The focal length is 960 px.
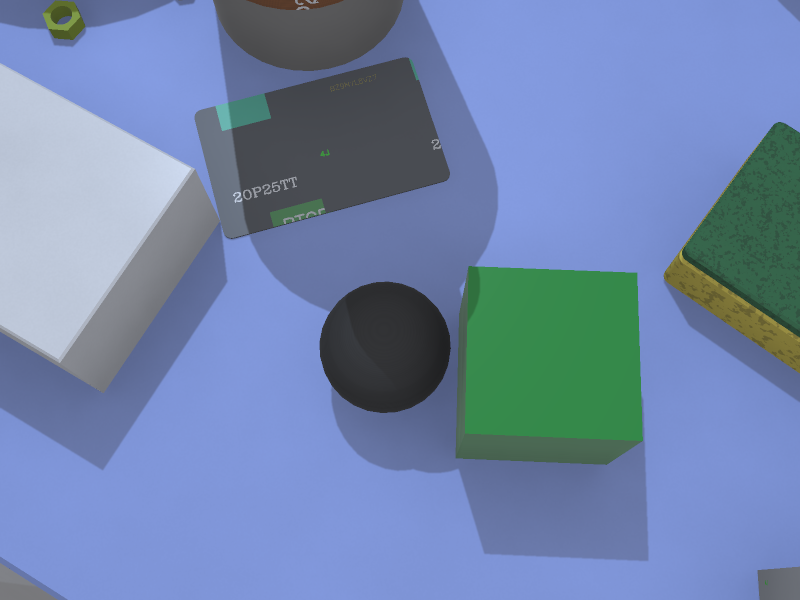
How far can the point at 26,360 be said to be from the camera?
33.5 cm

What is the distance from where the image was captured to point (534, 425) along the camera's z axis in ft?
0.905

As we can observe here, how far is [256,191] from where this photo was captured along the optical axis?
352mm

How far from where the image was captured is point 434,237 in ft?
1.141

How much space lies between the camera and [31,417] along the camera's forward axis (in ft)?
1.078

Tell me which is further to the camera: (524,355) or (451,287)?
(451,287)

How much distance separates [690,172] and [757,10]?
0.251 feet

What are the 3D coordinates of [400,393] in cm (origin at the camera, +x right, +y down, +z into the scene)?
(0.0, 2.9, 29.8)

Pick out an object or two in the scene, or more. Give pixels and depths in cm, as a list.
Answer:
- cube (548,366): 28.1 cm
- nut (61,12): 37.3 cm

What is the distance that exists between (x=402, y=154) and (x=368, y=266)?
0.046 m

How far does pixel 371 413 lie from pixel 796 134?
173 millimetres

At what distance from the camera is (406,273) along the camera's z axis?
344mm

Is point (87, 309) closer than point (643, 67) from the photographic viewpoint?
Yes

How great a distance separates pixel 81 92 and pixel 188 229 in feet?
0.275

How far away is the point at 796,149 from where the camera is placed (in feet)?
1.064

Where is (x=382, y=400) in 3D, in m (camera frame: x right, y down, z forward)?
(-0.005, 0.031, 0.299)

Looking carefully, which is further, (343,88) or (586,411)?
(343,88)

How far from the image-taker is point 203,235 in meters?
0.341
